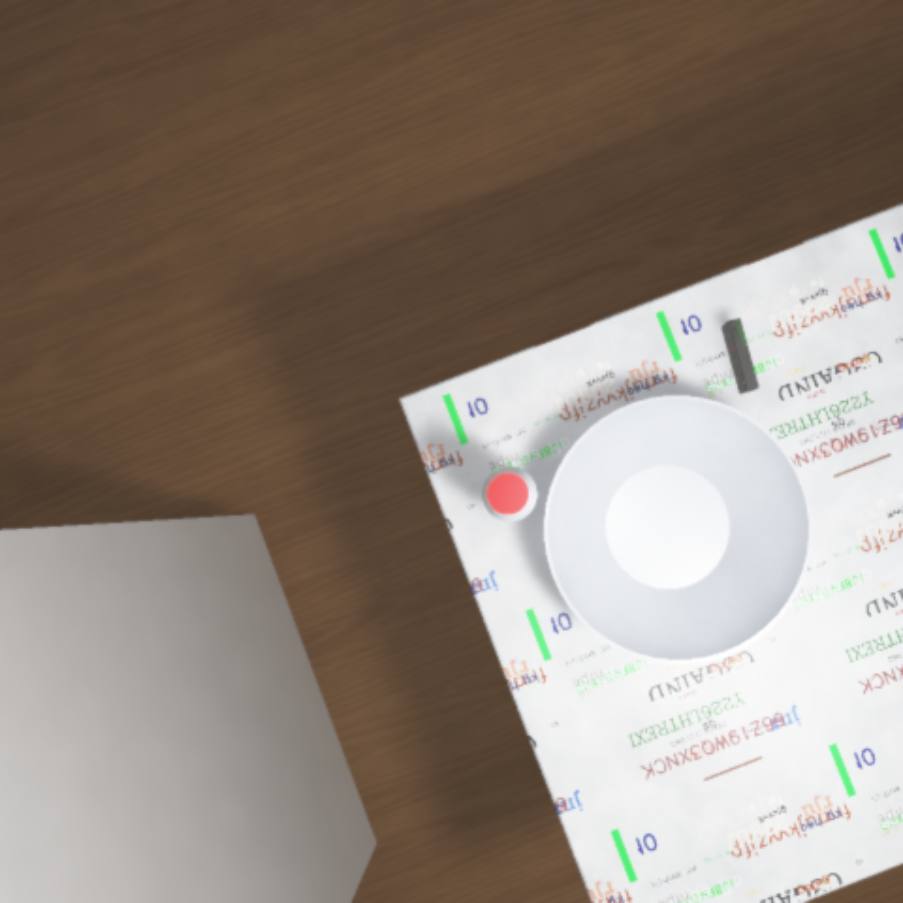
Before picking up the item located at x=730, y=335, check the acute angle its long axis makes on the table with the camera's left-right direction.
around 76 degrees
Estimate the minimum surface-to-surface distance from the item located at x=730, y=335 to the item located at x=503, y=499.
around 19.3 centimeters
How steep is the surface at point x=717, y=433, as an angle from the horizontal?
around 48 degrees
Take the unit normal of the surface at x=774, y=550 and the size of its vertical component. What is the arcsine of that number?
around 43 degrees
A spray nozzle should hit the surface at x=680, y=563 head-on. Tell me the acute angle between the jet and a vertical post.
around 0 degrees
